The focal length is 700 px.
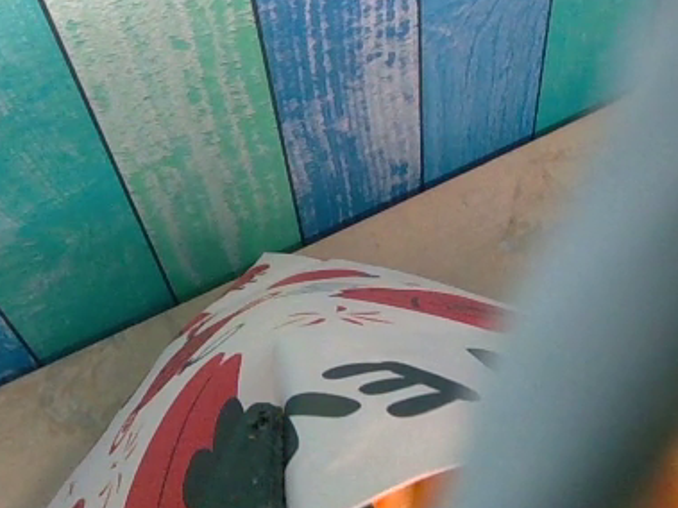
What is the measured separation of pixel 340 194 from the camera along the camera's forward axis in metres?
0.468

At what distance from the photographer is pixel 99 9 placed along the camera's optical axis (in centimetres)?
30.1

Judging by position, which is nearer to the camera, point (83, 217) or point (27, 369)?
point (83, 217)

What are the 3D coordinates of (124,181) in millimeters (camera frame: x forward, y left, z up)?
(376, 118, 40)

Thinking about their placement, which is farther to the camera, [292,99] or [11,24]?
[292,99]

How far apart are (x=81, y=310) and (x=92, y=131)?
0.435 feet

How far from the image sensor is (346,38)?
1.249ft

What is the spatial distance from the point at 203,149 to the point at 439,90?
0.158m

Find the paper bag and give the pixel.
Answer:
(313, 365)

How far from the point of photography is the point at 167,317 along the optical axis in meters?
0.435

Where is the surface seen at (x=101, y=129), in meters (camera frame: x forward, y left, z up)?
(0.346, 0.122, 0.063)

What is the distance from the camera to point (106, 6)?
0.990 feet

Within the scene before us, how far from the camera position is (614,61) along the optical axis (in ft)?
1.670

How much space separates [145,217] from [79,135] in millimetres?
73

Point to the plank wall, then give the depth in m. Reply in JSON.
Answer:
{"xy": [151, 34], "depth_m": 0.322}

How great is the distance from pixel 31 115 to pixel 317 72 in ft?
0.510

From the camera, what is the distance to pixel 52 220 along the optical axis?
37.1 cm

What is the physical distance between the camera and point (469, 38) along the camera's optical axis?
425 millimetres
